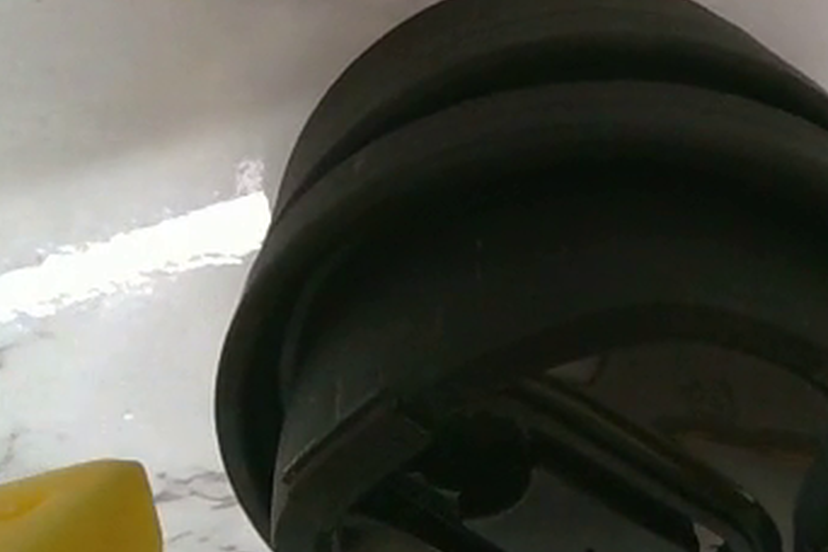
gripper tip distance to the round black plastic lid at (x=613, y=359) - 21 millimetres
